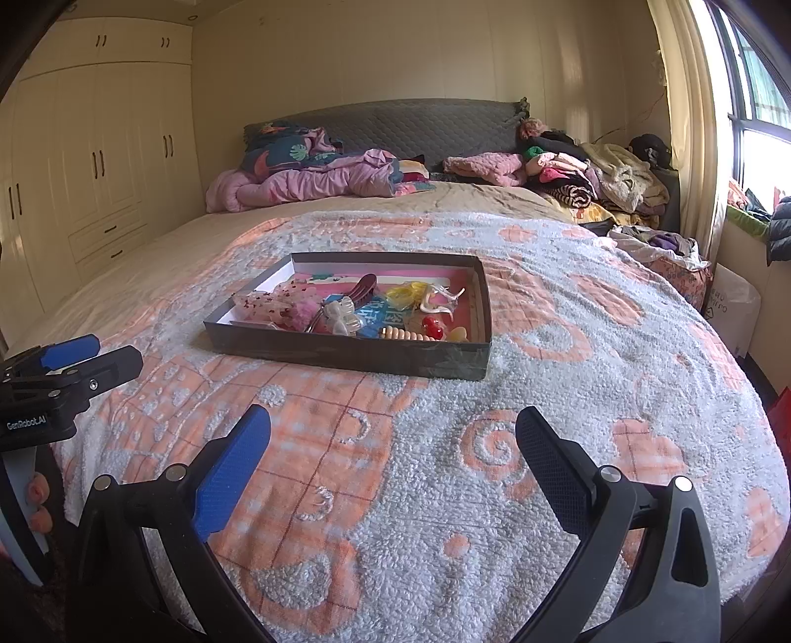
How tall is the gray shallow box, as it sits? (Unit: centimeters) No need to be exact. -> 4 cm
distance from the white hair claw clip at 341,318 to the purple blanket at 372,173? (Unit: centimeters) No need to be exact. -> 115 cm
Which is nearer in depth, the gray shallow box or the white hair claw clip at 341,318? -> the gray shallow box
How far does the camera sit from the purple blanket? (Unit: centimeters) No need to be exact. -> 124 cm
